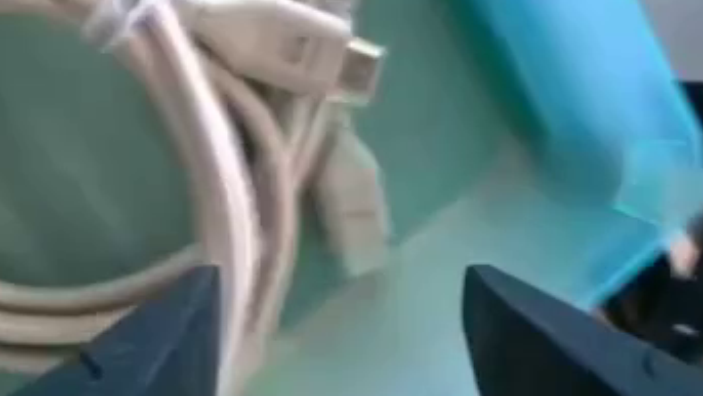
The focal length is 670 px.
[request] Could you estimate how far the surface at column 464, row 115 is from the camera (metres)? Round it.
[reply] 0.21m
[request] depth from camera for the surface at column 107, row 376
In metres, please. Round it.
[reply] 0.07m
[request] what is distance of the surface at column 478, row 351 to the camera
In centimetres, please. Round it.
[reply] 10cm
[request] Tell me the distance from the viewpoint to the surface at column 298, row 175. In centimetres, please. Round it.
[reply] 18cm
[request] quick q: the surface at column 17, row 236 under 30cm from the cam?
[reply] Yes
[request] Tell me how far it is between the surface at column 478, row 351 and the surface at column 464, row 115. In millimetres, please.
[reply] 120mm
